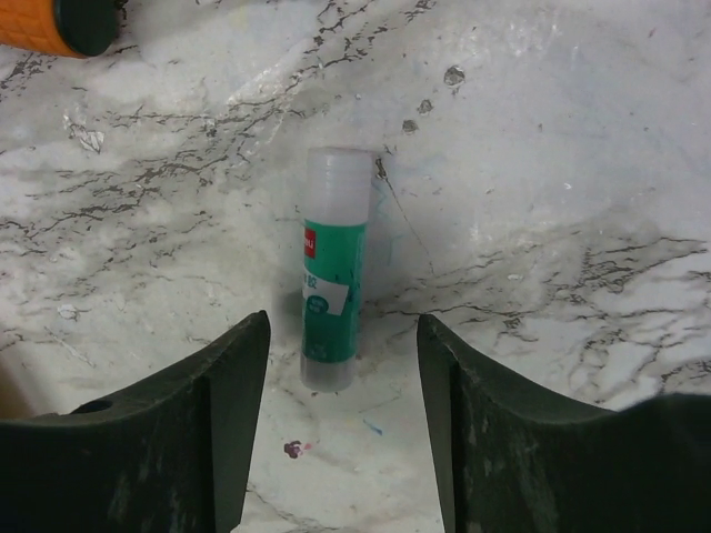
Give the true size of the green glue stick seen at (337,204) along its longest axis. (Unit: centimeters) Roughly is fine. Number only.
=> 8
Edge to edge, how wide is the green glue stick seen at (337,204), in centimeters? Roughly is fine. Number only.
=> 2
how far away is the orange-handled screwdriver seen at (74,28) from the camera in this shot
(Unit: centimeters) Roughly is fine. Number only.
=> 11
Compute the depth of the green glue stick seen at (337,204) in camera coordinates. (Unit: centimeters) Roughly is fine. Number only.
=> 14
